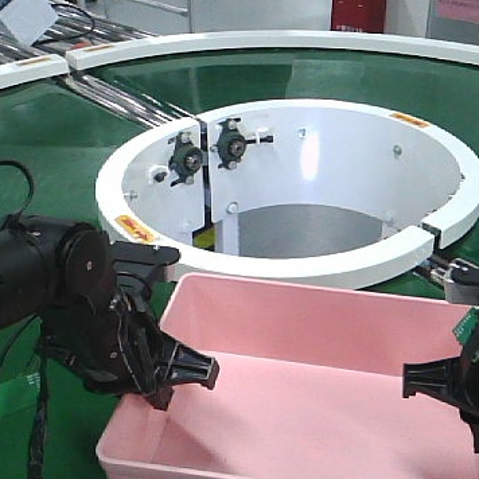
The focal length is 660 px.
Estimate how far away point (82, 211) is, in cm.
103.1
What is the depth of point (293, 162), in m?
1.396
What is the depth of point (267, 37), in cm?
181.6
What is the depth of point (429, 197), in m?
1.234
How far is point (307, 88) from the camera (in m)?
1.572
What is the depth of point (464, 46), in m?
1.727
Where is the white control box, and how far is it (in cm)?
(18, 8), 199.0 cm
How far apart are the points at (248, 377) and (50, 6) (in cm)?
165.9
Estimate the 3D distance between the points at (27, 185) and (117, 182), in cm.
18.4
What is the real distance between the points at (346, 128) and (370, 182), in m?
0.124
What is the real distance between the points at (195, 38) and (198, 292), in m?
1.182
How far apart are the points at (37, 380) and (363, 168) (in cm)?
94.1
